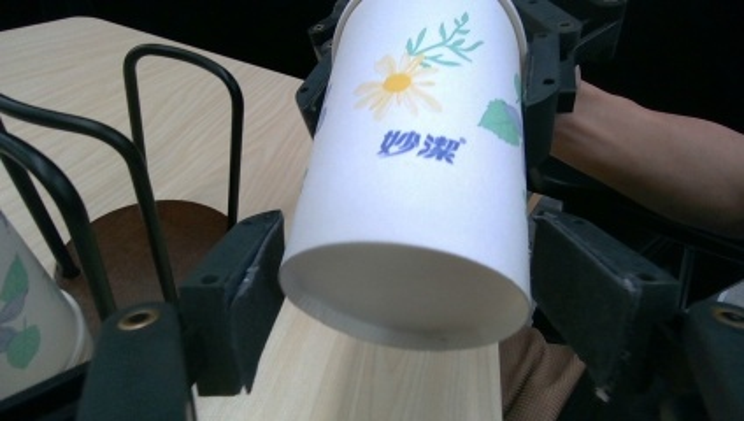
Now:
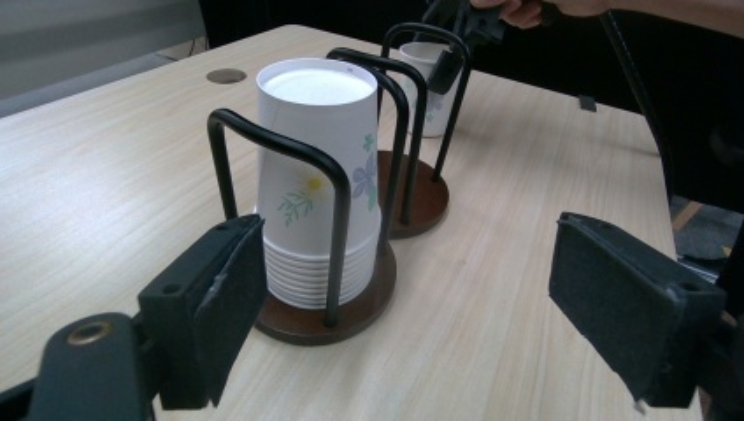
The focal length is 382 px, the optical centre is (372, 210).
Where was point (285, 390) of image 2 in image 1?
out of view
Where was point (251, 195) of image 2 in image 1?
out of view
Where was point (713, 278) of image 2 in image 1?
hidden
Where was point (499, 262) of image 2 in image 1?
[302, 344]
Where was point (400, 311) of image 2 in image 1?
out of view
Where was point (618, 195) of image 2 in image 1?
hidden
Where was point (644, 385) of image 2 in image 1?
on the gripper
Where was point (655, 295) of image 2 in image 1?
on the gripper
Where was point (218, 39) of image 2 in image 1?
[11, 21]
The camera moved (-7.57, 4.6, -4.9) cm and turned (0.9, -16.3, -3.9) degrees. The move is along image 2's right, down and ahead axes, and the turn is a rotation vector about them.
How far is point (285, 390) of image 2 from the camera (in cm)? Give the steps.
In image 1: out of view, so can't triangulate
Estimated depth: about 19.8 cm
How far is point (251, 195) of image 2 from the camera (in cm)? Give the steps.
In image 1: out of view, so can't triangulate
Estimated depth: about 31.3 cm
